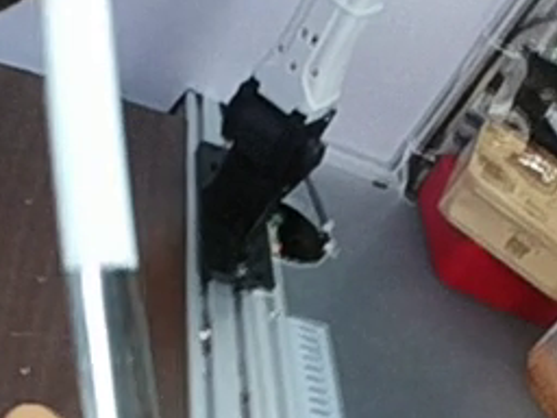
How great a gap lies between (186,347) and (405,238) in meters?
0.357

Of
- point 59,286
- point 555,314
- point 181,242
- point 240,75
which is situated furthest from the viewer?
point 240,75

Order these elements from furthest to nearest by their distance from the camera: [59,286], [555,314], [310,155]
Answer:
[555,314] → [310,155] → [59,286]

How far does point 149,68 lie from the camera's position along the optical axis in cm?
82.9

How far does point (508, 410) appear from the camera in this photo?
681 mm

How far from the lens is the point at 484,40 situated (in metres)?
0.835

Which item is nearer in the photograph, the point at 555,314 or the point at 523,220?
the point at 523,220

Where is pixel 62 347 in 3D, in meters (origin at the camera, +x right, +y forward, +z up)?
(-0.154, 0.498, -0.095)

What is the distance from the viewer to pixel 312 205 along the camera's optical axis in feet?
2.549

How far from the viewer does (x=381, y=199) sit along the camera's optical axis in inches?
34.34

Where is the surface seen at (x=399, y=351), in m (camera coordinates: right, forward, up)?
(0.113, 0.670, -0.131)

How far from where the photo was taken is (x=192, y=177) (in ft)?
2.390

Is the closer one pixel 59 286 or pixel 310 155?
pixel 59 286

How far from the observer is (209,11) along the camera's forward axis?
0.794 metres

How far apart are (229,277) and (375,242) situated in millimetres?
217

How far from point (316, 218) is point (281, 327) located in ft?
0.573

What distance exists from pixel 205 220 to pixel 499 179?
321 mm

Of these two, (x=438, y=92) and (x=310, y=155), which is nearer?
(x=310, y=155)

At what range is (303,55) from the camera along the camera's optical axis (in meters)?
0.569

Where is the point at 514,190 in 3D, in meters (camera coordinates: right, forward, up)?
(0.251, 0.761, 0.025)

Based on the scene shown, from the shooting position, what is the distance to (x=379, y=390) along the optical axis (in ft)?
2.016

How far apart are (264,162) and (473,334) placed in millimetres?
300

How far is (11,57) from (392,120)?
17.91 inches
